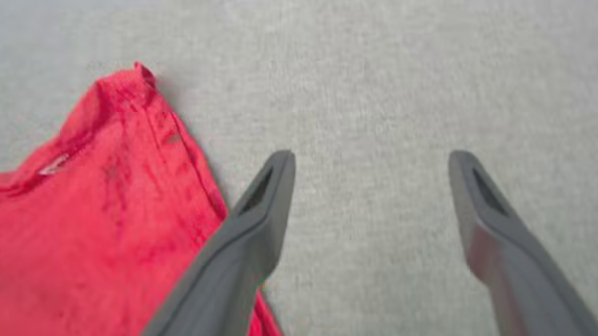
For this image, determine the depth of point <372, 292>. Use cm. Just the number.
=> 17.0
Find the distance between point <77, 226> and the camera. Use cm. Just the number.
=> 22.7
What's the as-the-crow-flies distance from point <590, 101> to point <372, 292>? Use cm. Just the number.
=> 13.8
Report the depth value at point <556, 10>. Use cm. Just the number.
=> 19.1
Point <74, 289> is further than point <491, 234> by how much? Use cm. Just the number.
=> 14.2
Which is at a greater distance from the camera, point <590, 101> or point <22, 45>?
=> point <22, 45>
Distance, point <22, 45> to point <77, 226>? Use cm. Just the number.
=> 17.2
